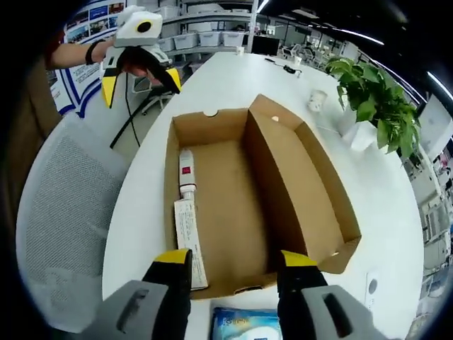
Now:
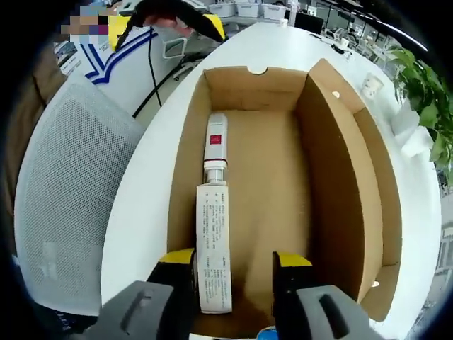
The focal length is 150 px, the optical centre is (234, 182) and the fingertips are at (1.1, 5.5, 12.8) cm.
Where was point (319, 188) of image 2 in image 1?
[265, 193]
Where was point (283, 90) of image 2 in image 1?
[232, 125]
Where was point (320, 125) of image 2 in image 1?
[259, 148]
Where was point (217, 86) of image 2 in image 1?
[183, 130]
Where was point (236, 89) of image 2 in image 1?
[197, 129]
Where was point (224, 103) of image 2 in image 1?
[189, 141]
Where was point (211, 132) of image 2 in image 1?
[183, 165]
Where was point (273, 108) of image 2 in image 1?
[226, 139]
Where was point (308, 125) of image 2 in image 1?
[252, 148]
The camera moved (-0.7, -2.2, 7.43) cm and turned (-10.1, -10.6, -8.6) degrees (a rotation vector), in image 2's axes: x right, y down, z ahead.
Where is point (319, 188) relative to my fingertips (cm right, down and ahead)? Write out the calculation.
Match in image 1: (265, 193)
Lens distortion: too large to triangulate
Estimated depth ≈ 16.6 cm
Right of the camera ≈ 10.6 cm
Down from the camera ≈ 0.8 cm
From the fingertips = (right, down, depth) - fingertips = (10.6, 0.8, 16.6) - (1.1, 5.5, 12.8) = (9.5, -4.7, 3.8) cm
If I closed now, would that point be between the fingertips? no
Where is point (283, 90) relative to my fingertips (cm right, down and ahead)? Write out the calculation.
Match in image 1: (232, 125)
Lens distortion: too large to triangulate
Estimated depth ≈ 18.9 cm
Right of the camera ≈ 7.5 cm
Down from the camera ≈ -14.1 cm
From the fingertips = (right, down, depth) - fingertips = (7.5, -14.1, 18.9) - (1.1, 5.5, 12.8) = (6.4, -19.6, 6.1) cm
If I closed now, would that point be between the fingertips? no
